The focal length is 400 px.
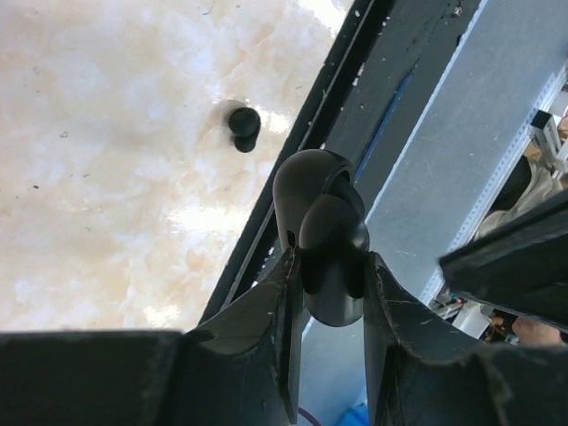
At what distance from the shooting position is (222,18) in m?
0.21

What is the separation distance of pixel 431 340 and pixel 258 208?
23.9cm

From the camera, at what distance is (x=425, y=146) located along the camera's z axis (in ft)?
1.39

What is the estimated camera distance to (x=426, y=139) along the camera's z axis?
0.42m

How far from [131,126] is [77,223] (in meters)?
0.06

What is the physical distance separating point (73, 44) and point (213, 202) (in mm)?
121

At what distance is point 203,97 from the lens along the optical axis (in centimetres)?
22.4

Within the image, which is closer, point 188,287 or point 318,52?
point 318,52

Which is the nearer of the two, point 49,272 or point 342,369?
point 49,272

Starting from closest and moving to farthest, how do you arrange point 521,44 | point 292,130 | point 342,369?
point 292,130, point 521,44, point 342,369

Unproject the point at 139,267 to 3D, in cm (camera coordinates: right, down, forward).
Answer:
(-8.6, 3.3, 25.4)

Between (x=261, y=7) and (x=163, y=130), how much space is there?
0.08 metres

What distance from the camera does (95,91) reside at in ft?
0.61

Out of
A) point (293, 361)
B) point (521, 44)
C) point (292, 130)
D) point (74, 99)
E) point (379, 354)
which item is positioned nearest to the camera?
point (379, 354)

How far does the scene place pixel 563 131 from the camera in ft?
2.79

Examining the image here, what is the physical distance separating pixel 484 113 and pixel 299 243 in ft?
1.52

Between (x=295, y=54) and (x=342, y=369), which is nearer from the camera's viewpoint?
(x=295, y=54)

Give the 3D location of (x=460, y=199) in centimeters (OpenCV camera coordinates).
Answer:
(27.3, -2.1, 59.6)

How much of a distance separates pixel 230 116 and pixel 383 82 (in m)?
0.15

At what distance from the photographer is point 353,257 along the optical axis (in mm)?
126

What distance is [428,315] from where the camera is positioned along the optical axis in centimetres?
8.8

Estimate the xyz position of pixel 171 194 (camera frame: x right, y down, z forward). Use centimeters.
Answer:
(-6.4, -1.1, 24.2)

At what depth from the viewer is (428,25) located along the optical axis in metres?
0.32
